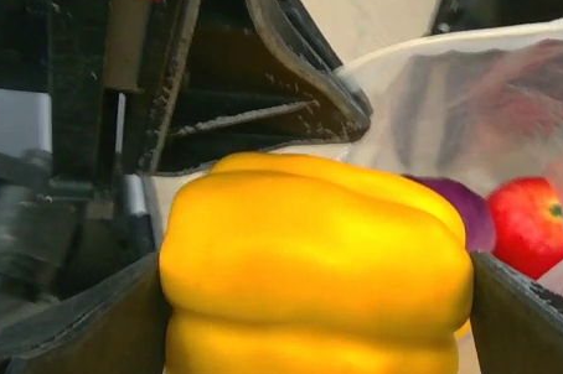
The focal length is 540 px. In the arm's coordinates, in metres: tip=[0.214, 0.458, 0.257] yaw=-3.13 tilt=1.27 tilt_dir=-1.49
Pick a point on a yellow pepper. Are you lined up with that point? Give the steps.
Yellow pepper: at (316, 260)
Spot straight below the gripper: (322, 262)
Offset right in the picture ≈ 0.007 m
Offset up in the picture ≈ -0.011 m
Picture right, in the arm's axes = (cos(yaw), sin(yaw)) = (cos(-3.13), sin(-3.13)) = (-1.000, -0.012)
Picture up, in the arm's axes = (-sin(yaw), cos(yaw)) = (0.012, -1.000)
Move = offset right × picture right + offset up × picture up = 0.007 × (-1.000, -0.012) + (-0.011) × (0.012, -1.000) = (-0.007, 0.011) m
Target = tip + move = (0.214, 0.458) + (-0.007, 0.011) = (0.207, 0.469) m
Length of the move = √((-0.007)² + 0.011²) = 0.013 m
Lined up (within 0.02 m)? 0.013 < 0.02, so yes
